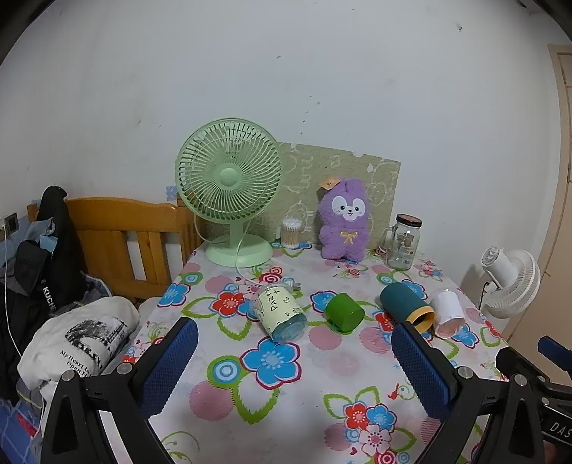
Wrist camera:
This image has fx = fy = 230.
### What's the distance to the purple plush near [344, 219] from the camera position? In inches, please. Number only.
22.8

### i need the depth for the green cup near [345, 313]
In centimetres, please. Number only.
34.0

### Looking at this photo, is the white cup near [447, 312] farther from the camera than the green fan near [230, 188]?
no

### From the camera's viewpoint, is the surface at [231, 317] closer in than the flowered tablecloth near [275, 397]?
no

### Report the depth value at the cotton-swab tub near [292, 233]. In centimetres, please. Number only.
64.1

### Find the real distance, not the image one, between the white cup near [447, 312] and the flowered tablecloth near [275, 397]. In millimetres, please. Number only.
313

